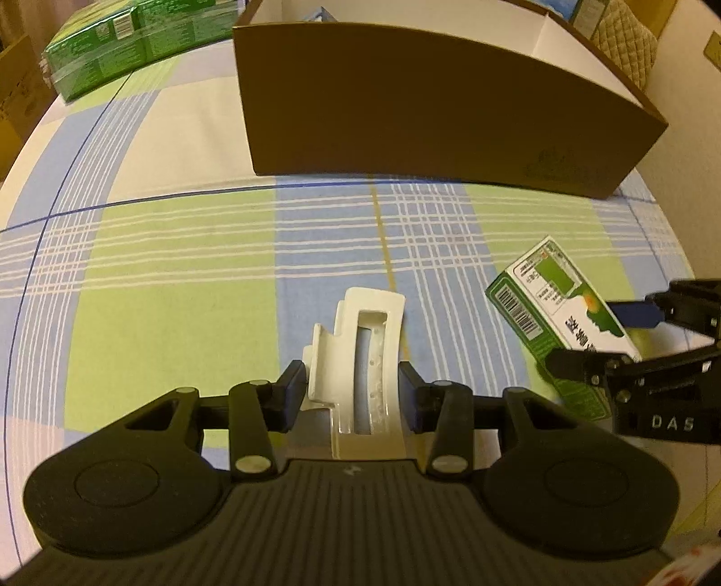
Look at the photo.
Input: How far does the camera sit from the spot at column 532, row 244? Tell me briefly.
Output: Close to 222 millimeters.
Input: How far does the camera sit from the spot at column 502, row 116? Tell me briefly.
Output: Close to 183 millimeters.
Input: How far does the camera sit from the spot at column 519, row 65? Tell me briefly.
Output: Close to 146 millimeters.
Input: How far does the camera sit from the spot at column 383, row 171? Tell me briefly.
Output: Close to 231 millimeters.
